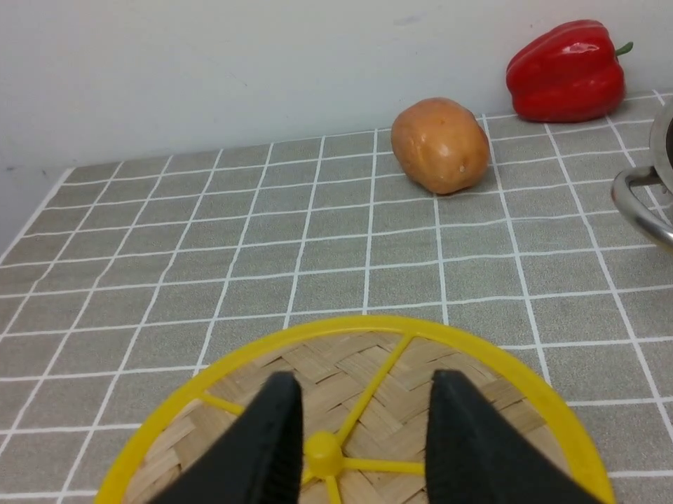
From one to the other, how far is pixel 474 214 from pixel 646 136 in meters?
0.154

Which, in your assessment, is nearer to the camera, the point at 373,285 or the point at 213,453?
the point at 213,453

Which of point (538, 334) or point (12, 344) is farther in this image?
point (12, 344)

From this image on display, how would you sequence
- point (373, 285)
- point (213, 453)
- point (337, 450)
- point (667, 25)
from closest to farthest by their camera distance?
point (213, 453) → point (337, 450) → point (373, 285) → point (667, 25)

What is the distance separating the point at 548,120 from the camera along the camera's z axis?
0.501 meters

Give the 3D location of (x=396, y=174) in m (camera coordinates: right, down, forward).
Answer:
(0.046, -0.060, 0.486)

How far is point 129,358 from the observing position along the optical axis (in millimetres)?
371

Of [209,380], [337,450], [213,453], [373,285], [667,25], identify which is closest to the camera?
[213,453]

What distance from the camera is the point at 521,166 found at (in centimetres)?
46.5

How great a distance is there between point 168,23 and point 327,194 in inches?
7.40

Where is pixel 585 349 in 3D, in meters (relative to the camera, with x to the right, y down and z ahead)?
(0.126, 0.050, 0.320)

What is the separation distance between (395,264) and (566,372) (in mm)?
128

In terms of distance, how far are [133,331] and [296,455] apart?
308mm

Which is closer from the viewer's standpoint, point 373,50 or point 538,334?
point 538,334

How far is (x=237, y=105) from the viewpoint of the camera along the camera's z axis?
54.8 cm

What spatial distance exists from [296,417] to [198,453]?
205mm

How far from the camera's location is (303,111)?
55.0 cm

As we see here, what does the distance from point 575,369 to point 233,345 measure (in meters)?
0.186

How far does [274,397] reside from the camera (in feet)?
0.331

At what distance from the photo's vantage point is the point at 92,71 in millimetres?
534

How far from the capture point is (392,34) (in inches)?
19.84

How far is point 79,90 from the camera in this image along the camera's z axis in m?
0.546

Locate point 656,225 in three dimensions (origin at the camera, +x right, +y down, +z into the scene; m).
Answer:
(0.139, -0.012, 0.273)
